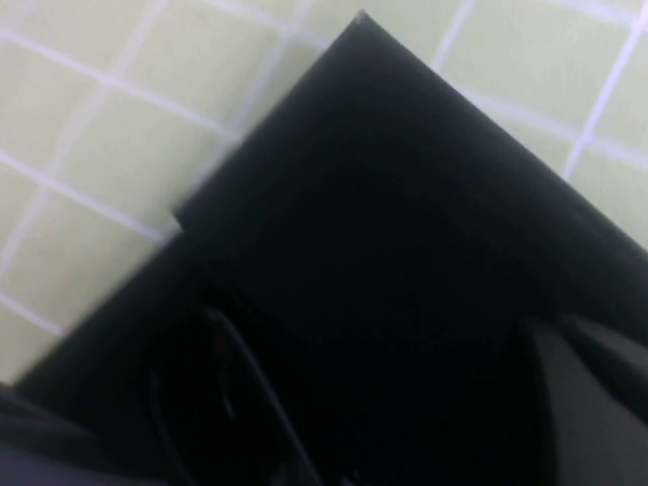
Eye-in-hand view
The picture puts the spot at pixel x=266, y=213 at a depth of 0.192 metres.
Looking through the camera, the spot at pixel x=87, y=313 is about 0.208 metres away.
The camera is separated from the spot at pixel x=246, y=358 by 0.181 metres.
